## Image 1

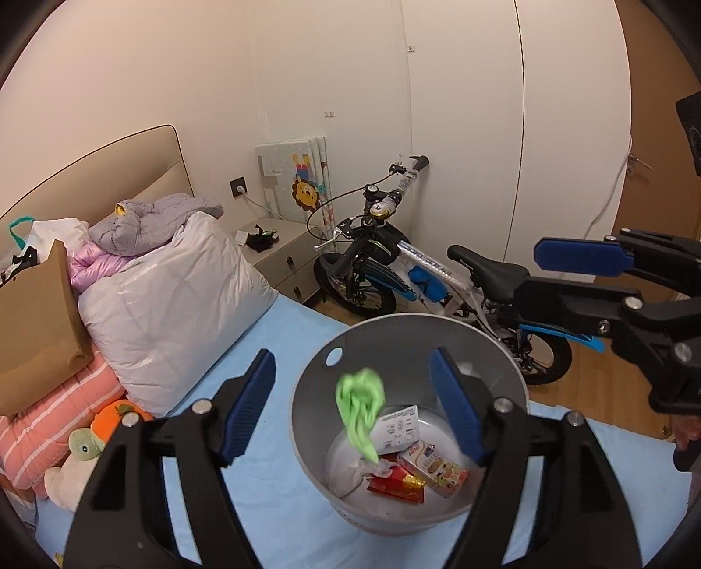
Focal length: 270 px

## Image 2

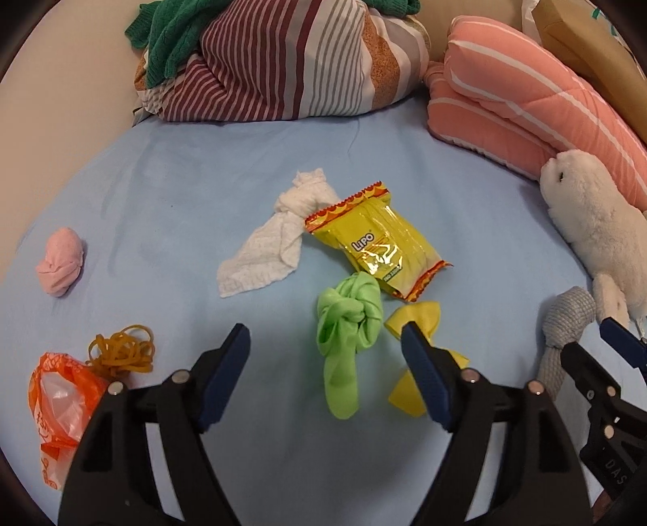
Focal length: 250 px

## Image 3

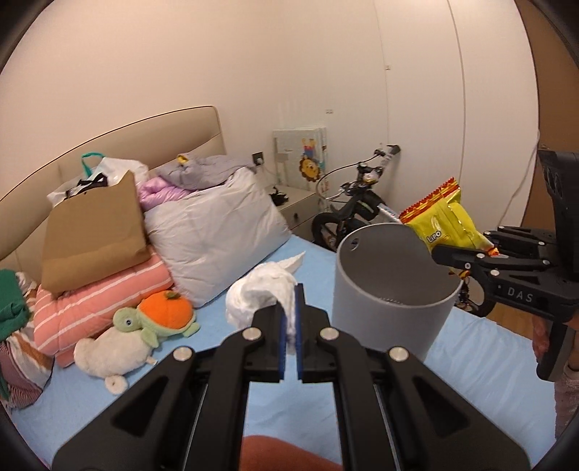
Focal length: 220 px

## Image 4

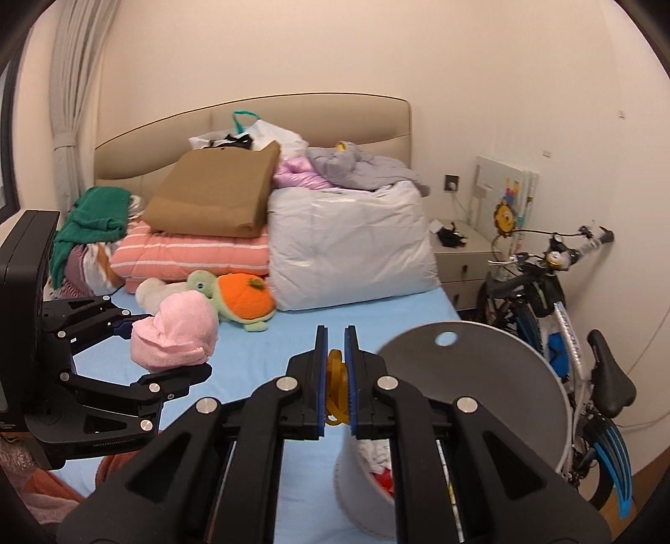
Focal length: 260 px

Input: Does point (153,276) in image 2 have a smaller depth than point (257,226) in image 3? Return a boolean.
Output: true
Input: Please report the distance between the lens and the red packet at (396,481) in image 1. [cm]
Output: ~35.3 centimeters
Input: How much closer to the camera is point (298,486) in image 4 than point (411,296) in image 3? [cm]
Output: 16.0 centimeters
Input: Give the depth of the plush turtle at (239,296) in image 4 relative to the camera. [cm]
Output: ~62.1 centimeters
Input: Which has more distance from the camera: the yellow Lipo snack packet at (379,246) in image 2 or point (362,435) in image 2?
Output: the yellow Lipo snack packet at (379,246) in image 2
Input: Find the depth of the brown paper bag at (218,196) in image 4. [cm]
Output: ~66.5 centimeters
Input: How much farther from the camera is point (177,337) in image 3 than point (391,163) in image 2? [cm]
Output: 28.8 centimeters
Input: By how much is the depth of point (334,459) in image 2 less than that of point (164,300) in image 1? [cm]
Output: 36.6 centimeters
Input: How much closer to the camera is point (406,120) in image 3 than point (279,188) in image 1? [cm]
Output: 40.7 centimeters
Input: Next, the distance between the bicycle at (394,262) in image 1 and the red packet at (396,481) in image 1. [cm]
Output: ~68.6 centimeters
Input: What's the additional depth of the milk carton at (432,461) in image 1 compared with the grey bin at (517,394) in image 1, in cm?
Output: ~14.4 centimeters
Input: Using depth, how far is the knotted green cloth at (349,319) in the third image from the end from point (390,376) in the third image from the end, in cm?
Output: ~4.2 centimeters
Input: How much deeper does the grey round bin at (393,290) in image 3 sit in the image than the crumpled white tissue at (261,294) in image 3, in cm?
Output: ~39.5 centimeters
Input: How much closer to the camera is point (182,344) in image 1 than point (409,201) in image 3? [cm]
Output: 57.2 centimeters
